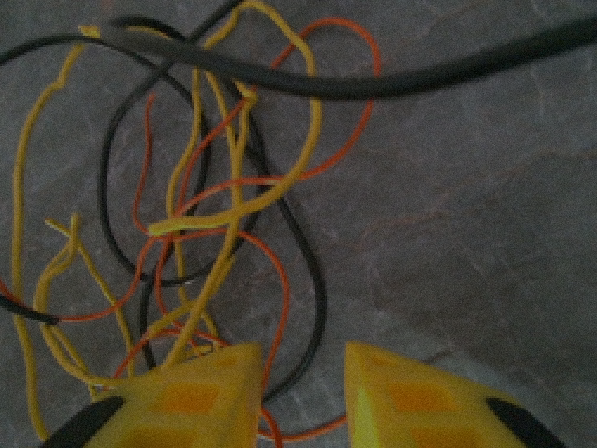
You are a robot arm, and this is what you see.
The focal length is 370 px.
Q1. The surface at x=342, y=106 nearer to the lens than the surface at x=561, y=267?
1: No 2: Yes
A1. 1

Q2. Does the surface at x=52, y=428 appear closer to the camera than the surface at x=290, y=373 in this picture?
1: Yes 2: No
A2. 2

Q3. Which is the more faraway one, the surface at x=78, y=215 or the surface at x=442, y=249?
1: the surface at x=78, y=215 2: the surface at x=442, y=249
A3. 1

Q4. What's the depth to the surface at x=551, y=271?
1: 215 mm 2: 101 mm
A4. 2

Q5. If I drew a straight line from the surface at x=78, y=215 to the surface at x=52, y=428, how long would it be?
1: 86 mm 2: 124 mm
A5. 2

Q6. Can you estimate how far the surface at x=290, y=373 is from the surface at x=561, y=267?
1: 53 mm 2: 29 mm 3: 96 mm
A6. 3

